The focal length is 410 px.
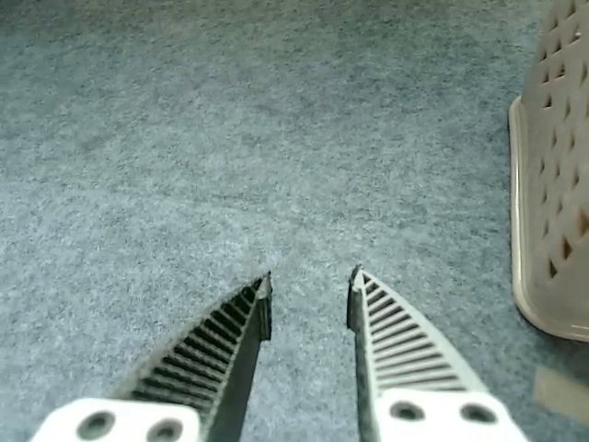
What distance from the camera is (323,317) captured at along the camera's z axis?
0.191 metres

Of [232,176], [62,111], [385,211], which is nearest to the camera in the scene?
[385,211]

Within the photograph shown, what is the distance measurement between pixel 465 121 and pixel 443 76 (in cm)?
4.1

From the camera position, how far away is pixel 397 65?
278mm

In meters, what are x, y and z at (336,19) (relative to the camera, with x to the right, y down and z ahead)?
(0.032, -0.153, 0.318)

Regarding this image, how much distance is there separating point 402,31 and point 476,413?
0.281 meters

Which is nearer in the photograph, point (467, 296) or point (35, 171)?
point (467, 296)

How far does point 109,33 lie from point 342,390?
0.352 metres

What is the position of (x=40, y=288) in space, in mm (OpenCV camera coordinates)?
(-138, 37, 227)

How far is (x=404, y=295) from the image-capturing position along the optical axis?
190mm

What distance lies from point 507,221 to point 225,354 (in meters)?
0.162

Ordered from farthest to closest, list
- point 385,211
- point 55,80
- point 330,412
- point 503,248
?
point 55,80
point 385,211
point 503,248
point 330,412

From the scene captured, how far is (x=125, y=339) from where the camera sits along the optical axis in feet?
0.663

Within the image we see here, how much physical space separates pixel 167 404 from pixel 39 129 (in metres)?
0.296

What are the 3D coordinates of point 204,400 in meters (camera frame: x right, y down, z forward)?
(-0.018, 0.036, 0.083)

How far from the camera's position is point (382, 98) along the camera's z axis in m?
0.263

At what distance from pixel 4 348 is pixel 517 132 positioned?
0.293m

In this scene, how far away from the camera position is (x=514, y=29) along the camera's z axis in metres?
0.278

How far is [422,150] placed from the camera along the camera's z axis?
9.23 inches

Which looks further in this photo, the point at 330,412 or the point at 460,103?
the point at 460,103

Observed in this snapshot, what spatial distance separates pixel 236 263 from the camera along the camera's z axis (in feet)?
0.705

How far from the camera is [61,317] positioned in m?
0.215

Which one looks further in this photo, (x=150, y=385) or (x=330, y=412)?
(x=330, y=412)
